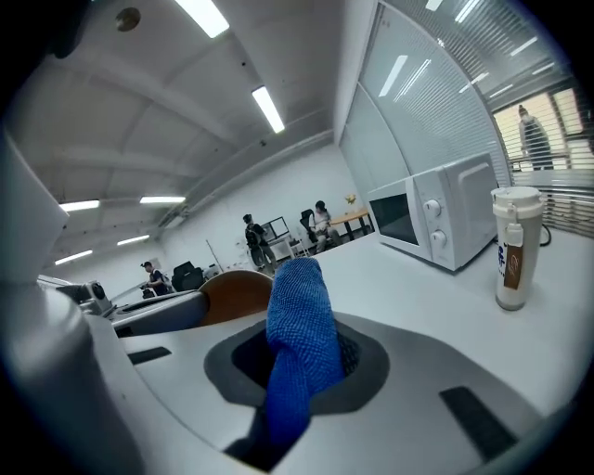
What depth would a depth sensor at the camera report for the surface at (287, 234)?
I'd estimate 3.45m.
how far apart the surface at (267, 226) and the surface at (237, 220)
About 1.28m.
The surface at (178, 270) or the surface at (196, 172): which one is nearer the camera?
The surface at (178, 270) is nearer.
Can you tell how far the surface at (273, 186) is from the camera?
Depth: 3.68m.
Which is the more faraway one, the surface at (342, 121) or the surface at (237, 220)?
It would be the surface at (237, 220).
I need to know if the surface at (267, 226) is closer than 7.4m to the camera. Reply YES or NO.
YES.
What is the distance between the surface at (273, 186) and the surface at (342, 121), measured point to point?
Around 2.30m, point to point.
